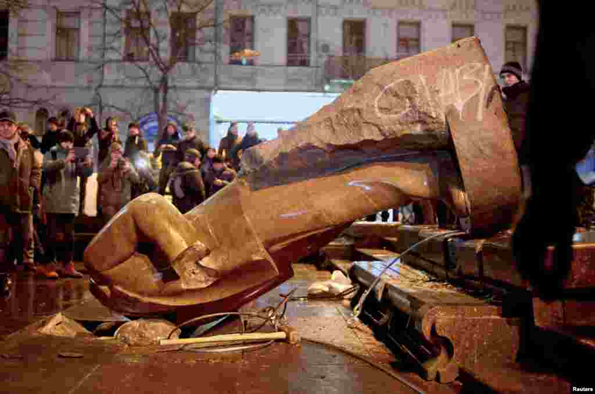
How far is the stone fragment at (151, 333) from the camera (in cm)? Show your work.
Edges: (114, 332), (179, 331)
Physical size ≈ 38.3 cm
Size in the image = √((179 − 114)² + (332 − 331)²) = 65 px
Focal length ≈ 560 px
Depth = focal length × physical size / size in the image = 560 × 38.3 / 65 = 330.0 cm
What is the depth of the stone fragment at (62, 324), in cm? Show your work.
Edges: (38, 330), (92, 333)
Physical size ≈ 36.5 cm
Size in the image = √((92 − 38)² + (333 − 330)²) = 54 px
Depth = focal length × physical size / size in the image = 560 × 36.5 / 54 = 378.5 cm
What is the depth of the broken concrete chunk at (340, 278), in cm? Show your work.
Edges: (330, 274), (351, 280)
Physical size ≈ 21.9 cm
Size in the image = √((351 − 330)² + (280 − 274)²) = 22 px
Depth = focal length × physical size / size in the image = 560 × 21.9 / 22 = 557.5 cm
